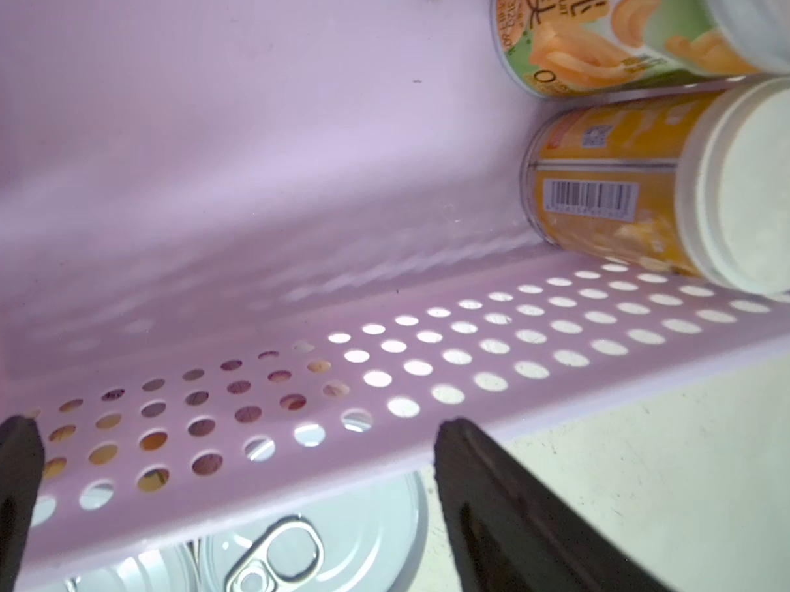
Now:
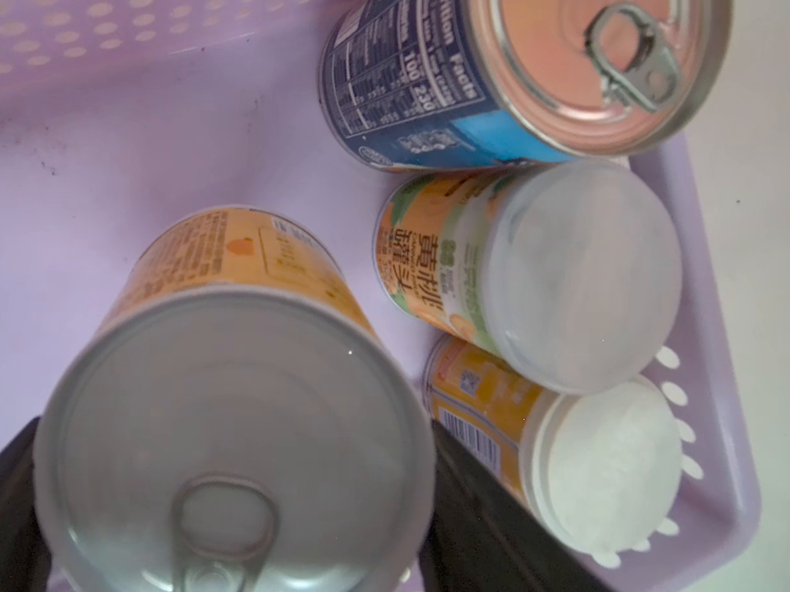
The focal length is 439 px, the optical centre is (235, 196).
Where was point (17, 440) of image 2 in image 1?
moved
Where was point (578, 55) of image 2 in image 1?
out of view
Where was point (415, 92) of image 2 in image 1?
out of view
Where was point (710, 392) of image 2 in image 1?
out of view
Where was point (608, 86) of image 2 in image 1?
out of view
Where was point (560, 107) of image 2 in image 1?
out of view
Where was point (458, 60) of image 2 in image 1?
out of view
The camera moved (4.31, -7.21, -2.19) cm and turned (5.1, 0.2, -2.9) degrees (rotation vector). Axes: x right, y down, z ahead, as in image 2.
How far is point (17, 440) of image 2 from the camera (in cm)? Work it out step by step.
Match in image 1: it moved, so can't triangulate
Estimated depth ≈ 8.7 cm
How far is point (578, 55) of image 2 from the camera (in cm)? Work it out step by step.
Match in image 1: out of view, so can't triangulate
Estimated depth ≈ 11.9 cm
